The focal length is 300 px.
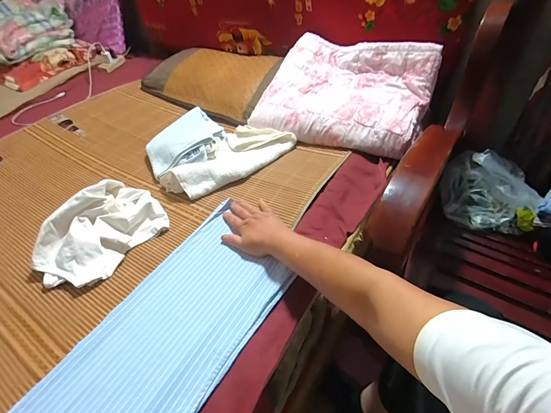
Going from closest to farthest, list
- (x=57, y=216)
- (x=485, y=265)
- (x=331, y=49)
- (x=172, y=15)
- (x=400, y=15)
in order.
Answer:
(x=57, y=216)
(x=485, y=265)
(x=400, y=15)
(x=331, y=49)
(x=172, y=15)

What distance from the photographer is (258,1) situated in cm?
103.1

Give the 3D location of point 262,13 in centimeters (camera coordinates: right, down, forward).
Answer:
(-4.6, -66.6, 105.1)

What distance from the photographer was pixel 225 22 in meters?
1.15

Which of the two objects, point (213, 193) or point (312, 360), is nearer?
point (312, 360)

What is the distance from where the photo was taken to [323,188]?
67.9 cm

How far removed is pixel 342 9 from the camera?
897mm

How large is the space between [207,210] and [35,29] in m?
1.44

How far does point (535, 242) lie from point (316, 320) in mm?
546

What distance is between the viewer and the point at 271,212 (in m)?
0.64

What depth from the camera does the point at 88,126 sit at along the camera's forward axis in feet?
3.36

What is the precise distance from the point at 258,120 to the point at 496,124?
661mm

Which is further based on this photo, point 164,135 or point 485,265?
point 164,135

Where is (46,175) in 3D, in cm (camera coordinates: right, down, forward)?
(-64.5, -8.8, 85.9)

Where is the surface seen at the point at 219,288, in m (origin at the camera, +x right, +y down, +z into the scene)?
(-0.101, 0.148, 0.552)

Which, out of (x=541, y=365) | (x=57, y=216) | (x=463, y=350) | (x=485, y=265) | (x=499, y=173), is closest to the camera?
(x=541, y=365)

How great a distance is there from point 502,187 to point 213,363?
75.7cm

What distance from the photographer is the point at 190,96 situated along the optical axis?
1080 mm

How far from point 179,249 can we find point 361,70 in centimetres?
70.5

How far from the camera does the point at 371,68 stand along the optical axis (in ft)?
2.85

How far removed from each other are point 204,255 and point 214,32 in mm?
986

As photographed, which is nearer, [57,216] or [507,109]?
[57,216]

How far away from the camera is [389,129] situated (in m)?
0.73
